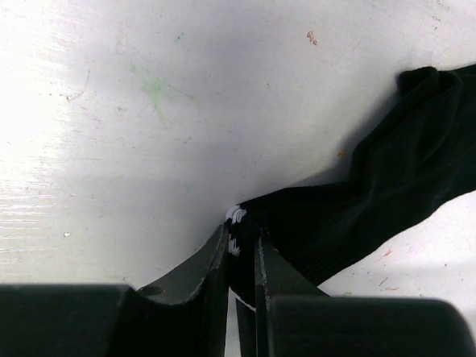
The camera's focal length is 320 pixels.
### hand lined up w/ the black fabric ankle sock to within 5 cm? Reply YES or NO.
NO

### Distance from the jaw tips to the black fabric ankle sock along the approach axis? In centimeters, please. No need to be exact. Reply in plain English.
Approximately 5 cm.

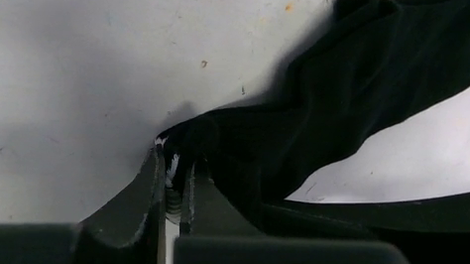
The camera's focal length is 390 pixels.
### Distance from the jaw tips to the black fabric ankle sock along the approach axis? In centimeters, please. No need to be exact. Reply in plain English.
Approximately 7 cm.

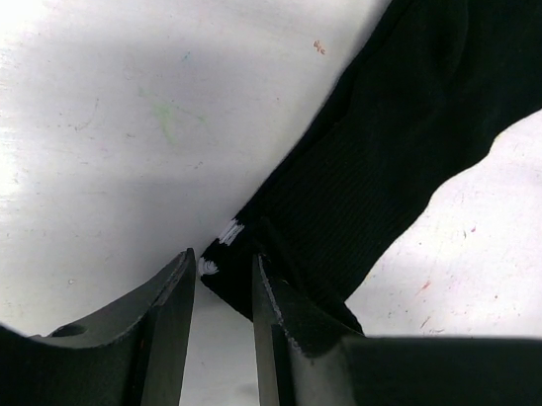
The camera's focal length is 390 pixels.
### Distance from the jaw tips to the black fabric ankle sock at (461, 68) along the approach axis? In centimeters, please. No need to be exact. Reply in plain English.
Approximately 7 cm.

